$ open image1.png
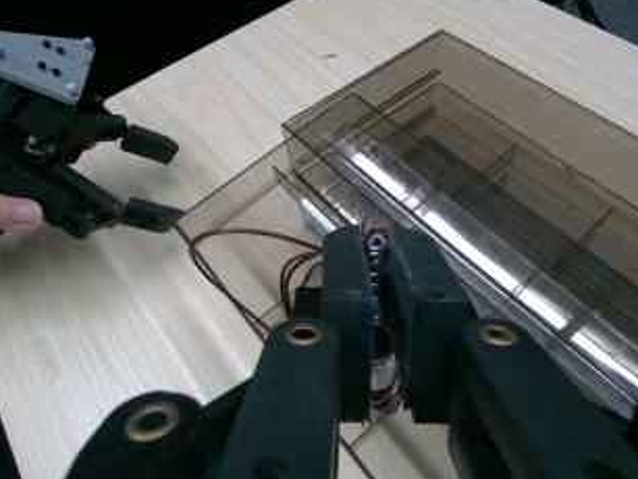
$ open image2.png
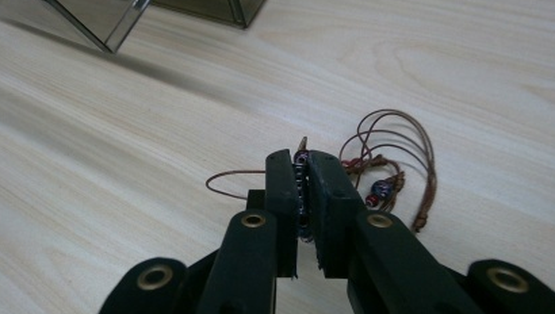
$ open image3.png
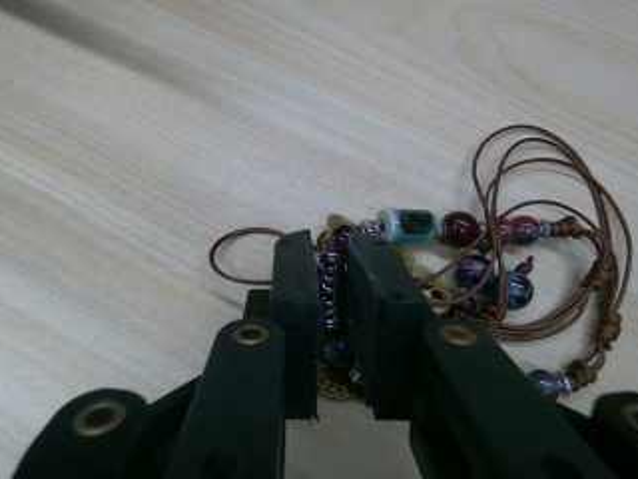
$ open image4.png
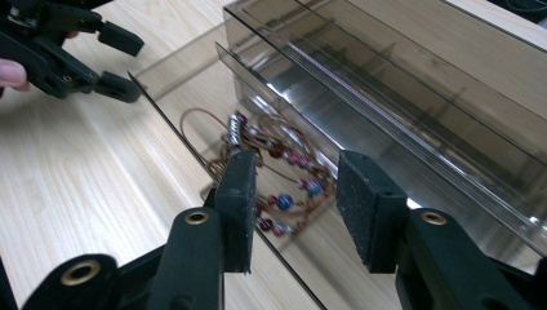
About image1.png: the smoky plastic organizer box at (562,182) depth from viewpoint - 283 millimeters
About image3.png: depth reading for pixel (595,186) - 130 millimeters
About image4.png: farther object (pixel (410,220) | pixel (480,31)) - pixel (480,31)
